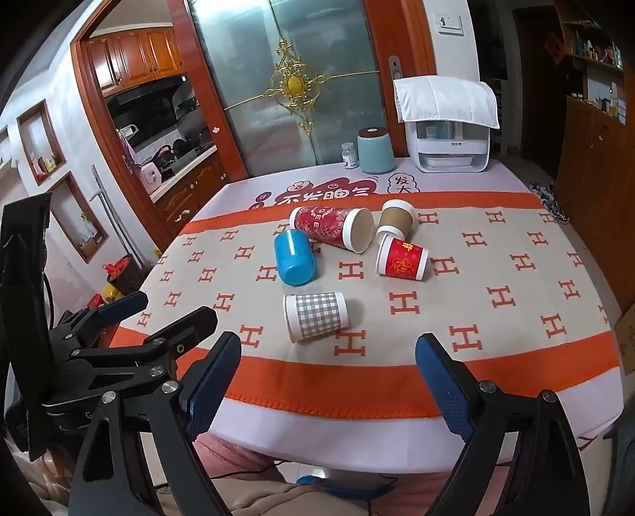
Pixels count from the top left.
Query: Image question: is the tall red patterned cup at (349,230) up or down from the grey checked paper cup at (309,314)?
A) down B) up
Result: B) up
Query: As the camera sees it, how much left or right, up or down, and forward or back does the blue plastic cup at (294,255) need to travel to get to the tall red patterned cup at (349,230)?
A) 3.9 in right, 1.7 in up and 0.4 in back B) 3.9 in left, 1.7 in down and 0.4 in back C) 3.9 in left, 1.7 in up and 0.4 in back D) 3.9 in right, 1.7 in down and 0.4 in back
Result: A) 3.9 in right, 1.7 in up and 0.4 in back
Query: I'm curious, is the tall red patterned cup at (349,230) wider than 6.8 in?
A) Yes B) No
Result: B) No
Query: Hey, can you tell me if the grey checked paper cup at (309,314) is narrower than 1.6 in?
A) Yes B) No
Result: B) No
